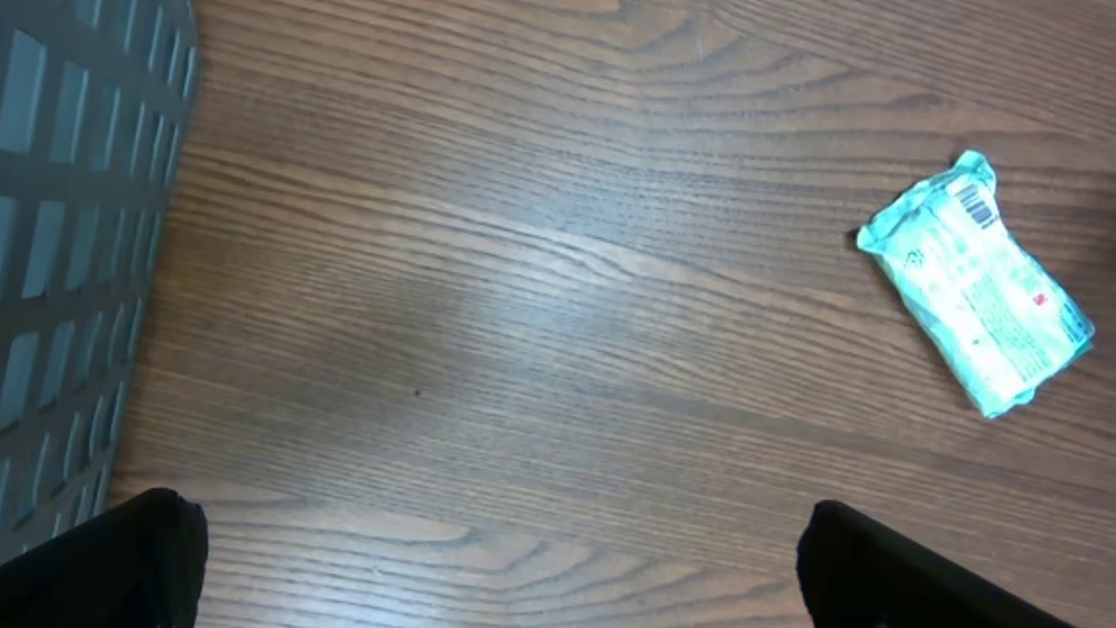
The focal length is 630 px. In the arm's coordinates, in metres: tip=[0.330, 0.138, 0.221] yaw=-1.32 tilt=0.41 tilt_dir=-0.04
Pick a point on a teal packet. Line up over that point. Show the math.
Teal packet: pixel (1002, 319)
Where the gripper would land: (441, 341)
Offset right in the picture ≈ 0.297 m
Offset up in the picture ≈ 0.013 m
Picture right, in the arm's axes = (cos(yaw), sin(yaw)) = (cos(-1.32), sin(-1.32)) = (0.248, -0.969)
Picture up, in the arm's axes = (-sin(yaw), cos(yaw)) = (0.969, 0.248)
Move = offset right * picture right + offset up * picture up = 0.297 * (0.248, -0.969) + 0.013 * (0.969, 0.248) = (0.086, -0.285) m
Goal = tip + move = (0.330, 0.138) + (0.086, -0.285) = (0.416, -0.147) m
Distance to move = sqrt(0.086^2 + (-0.285)^2) = 0.298 m
Lined up to begin with (within 0.02 m)? 0.298 >= 0.02, so no
